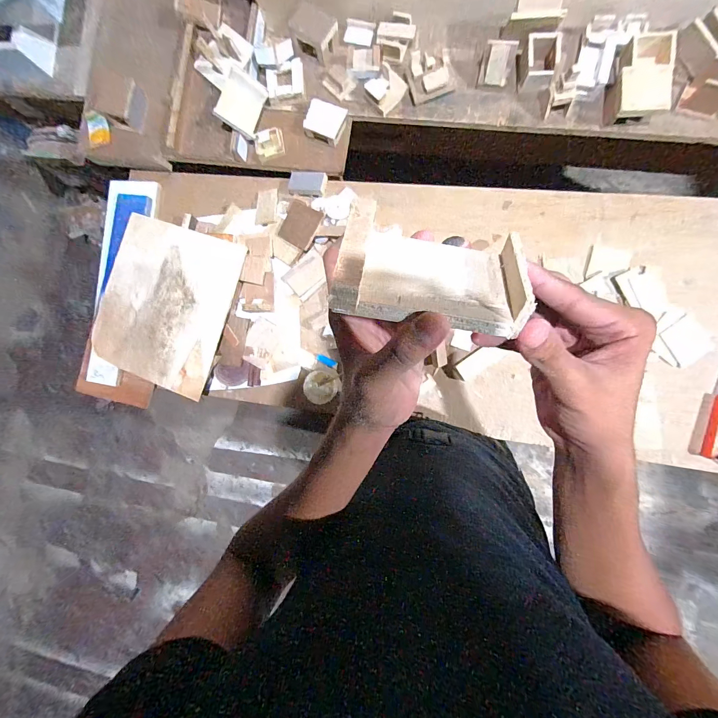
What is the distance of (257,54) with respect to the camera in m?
0.72

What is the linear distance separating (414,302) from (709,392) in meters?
0.79

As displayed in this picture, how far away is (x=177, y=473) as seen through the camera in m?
1.56

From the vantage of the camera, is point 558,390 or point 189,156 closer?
point 558,390

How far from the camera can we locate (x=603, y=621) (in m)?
0.29

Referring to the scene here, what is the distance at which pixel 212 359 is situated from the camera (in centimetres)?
73.0

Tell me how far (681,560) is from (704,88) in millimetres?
1537

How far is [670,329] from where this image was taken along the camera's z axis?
0.64 m

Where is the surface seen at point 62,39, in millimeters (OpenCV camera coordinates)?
(-707, -760, 801)

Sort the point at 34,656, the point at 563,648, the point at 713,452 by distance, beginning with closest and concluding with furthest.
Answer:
1. the point at 563,648
2. the point at 713,452
3. the point at 34,656

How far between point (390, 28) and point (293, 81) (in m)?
0.22

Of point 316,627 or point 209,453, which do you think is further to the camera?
point 209,453

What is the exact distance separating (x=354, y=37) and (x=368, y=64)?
7.6 cm

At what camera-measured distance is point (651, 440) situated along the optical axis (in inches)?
25.20

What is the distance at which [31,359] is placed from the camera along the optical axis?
1643 millimetres

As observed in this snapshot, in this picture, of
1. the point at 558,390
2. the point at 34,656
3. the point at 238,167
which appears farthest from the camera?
the point at 34,656

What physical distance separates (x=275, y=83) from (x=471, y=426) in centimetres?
85.1

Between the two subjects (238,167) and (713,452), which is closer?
(713,452)

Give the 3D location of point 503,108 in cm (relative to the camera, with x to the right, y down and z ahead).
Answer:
(29.5, -51.3, 68.8)

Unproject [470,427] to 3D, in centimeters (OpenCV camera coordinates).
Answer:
(23.2, 14.2, 69.6)

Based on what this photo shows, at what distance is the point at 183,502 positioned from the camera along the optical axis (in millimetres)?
1541

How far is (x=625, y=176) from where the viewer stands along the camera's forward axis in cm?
129.4

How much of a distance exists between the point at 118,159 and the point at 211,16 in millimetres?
379
